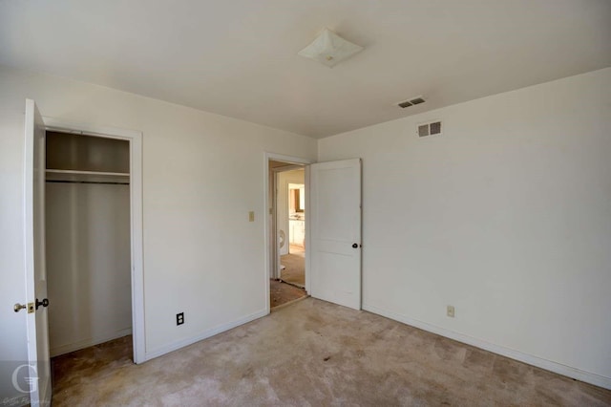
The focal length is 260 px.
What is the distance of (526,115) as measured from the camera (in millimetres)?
2402

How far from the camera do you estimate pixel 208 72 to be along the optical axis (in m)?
2.06

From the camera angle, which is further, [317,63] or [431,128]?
[431,128]

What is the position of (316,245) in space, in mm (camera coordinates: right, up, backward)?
(170, -643, -4086)

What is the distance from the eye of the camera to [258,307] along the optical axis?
3.41 meters

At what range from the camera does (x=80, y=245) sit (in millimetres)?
2721

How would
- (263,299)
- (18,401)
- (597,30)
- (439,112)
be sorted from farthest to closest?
1. (263,299)
2. (439,112)
3. (18,401)
4. (597,30)

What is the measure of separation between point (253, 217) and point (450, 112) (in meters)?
2.55

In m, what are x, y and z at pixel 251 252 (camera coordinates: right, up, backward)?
(-0.68, -0.62, -3.34)

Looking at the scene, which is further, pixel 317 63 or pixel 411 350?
pixel 411 350

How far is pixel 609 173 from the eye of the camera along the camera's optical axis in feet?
6.76

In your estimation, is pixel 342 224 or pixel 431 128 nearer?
pixel 431 128

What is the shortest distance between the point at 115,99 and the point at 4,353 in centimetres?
211

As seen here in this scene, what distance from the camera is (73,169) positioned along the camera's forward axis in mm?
2705

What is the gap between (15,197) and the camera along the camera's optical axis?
6.37 feet

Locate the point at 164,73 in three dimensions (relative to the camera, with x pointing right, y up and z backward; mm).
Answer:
(-1102, 1020, -2064)

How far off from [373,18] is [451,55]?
0.76 meters

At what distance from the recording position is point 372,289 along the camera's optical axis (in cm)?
354

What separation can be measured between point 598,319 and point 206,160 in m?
3.81

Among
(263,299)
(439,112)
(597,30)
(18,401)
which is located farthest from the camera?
(263,299)

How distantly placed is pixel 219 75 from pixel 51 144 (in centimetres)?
193

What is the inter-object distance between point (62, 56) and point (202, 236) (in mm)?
1832

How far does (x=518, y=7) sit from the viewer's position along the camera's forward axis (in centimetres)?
140
